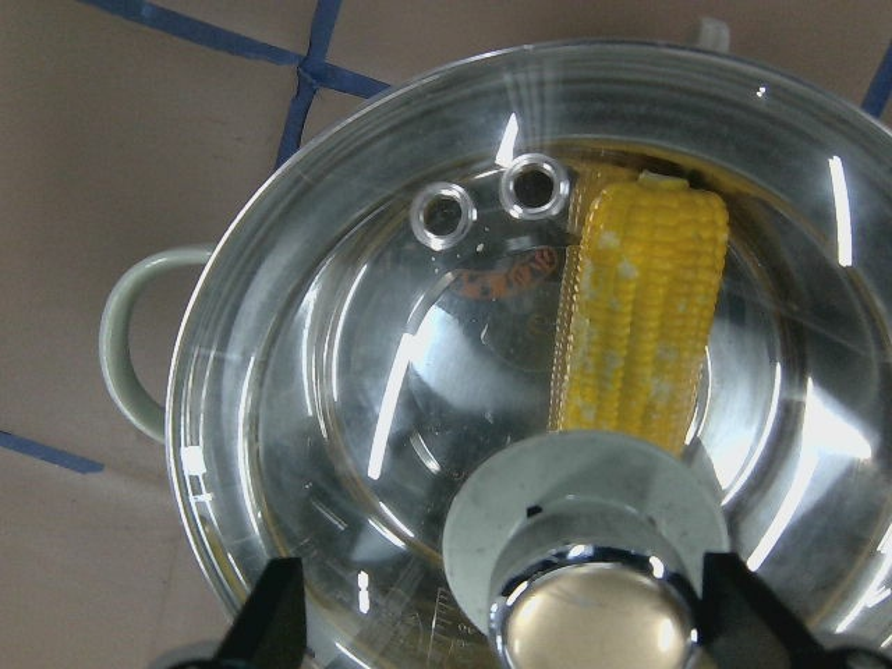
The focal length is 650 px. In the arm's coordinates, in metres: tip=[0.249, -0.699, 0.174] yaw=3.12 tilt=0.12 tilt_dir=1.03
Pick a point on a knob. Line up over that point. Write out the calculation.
Knob: pixel (586, 558)
Going straight down, the gripper lands at: (496, 567)
Gap right in the image ≈ 0.019 m
Gap up in the image ≈ 0.014 m
Image right, in the arm's axes = (cos(yaw), sin(yaw)) = (cos(3.12), sin(3.12)) = (-1.000, 0.022)
Image up, in the arm's axes = (-sin(yaw), cos(yaw)) = (-0.022, -1.000)
Move = gap right × image right + gap up × image up = 0.019 × (-1.000, 0.022) + 0.014 × (-0.022, -1.000) = (-0.019, -0.014) m
New position = tip + move = (0.249, -0.699) + (-0.019, -0.014) = (0.230, -0.713) m
Distance to move = √((-0.019)² + (-0.014)²) = 0.024 m
Already lined up (within 0.02 m)? 0.024 ≥ 0.02, so no
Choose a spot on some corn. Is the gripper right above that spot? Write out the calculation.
Corn: pixel (640, 319)
Going straight down, the gripper lands at: (496, 567)
Gap right in the image ≈ 0.050 m
Gap up in the image ≈ 0.048 m
Image right, in the arm's axes = (cos(yaw), sin(yaw)) = (cos(3.12), sin(3.12)) = (-1.000, 0.022)
Image up, in the arm's axes = (-sin(yaw), cos(yaw)) = (-0.022, -1.000)
Move = gap right × image right + gap up × image up = 0.050 × (-1.000, 0.022) + 0.048 × (-0.022, -1.000) = (-0.051, -0.047) m
New position = tip + move = (0.249, -0.699) + (-0.051, -0.047) = (0.198, -0.746) m
Distance to move = √((-0.051)² + (-0.047)²) = 0.069 m
Lined up (within 0.02 m)? 0.069 ≥ 0.02, so no
